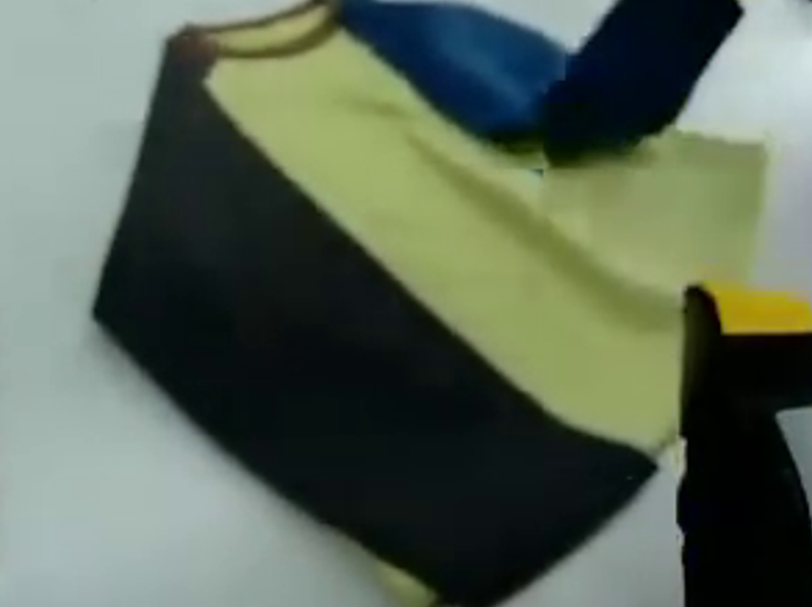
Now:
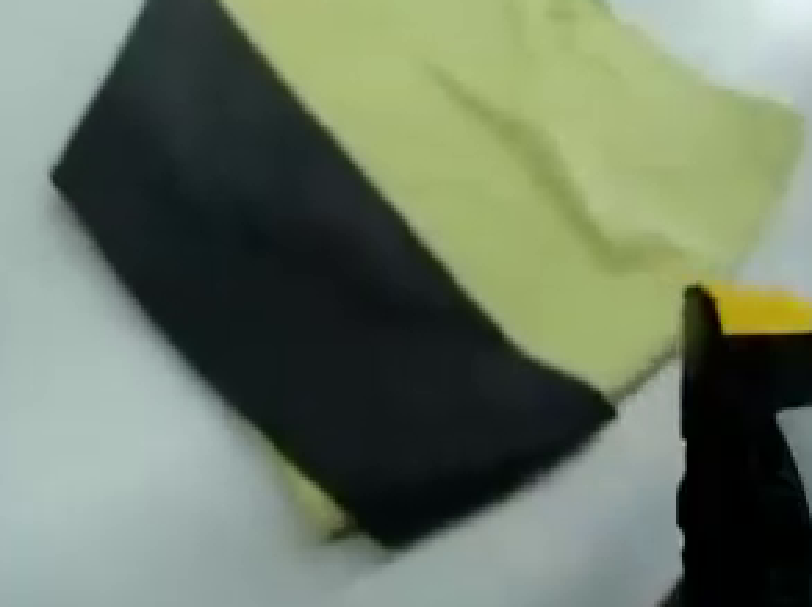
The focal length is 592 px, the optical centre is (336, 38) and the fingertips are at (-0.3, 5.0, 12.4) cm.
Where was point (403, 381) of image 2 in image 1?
[451, 447]
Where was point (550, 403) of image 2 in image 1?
[596, 465]
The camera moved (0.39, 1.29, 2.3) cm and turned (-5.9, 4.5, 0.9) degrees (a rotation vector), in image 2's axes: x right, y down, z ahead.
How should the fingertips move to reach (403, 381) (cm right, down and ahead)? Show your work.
Match in image 1: (451, 447)
Lens distortion: too large to triangulate
Depth ≈ 18.9 cm
Right of the camera ≈ 2.5 cm
Down from the camera ≈ 12.5 cm
From the fingertips = (right, down, depth) - fingertips = (2.5, 12.5, 18.9) - (-0.3, 5.0, 12.4) = (2.8, 7.5, 6.5) cm
Between the fingers? no
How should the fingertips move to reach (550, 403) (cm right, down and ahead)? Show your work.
Match in image 1: (596, 465)
Lens distortion: too large to triangulate
Depth ≈ 17.8 cm
Right of the camera ≈ 7.9 cm
Down from the camera ≈ 13.5 cm
From the fingertips = (right, down, depth) - fingertips = (7.9, 13.5, 17.8) - (-0.3, 5.0, 12.4) = (8.2, 8.5, 5.4) cm
Between the fingers? no
